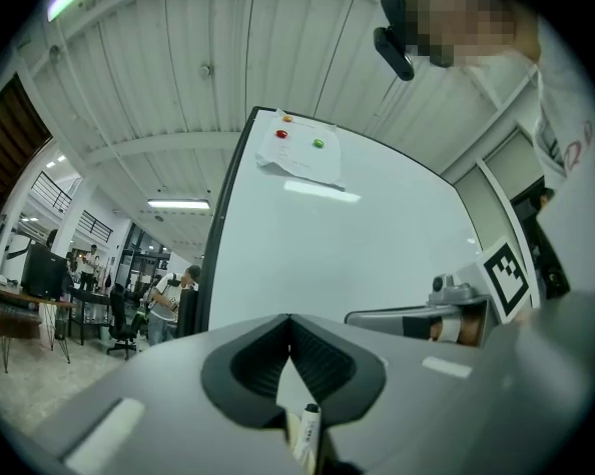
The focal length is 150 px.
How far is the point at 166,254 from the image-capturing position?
4.02 m

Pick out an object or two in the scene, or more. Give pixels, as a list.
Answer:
- white black-capped marker (308, 431)

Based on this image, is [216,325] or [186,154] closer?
[216,325]

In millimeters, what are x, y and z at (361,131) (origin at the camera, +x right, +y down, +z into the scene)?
(682, -1133, 1373)

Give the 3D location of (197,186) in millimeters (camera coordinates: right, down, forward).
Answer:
(-1504, -792, 1982)

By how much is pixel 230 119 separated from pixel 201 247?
3.25 metres

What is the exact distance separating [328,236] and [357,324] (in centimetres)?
14.9

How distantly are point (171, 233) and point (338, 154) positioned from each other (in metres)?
3.94

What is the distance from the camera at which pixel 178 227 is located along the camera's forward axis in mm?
2667

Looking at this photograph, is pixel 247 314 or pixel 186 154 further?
pixel 186 154

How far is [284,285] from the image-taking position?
195 millimetres

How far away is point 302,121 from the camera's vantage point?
385mm

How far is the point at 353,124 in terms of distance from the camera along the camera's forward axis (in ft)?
4.29

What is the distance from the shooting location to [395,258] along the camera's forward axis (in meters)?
0.26

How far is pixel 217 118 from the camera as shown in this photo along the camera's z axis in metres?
1.18

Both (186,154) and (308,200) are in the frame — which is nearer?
(308,200)

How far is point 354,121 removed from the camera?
1.28m

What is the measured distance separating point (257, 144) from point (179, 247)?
15.272 ft
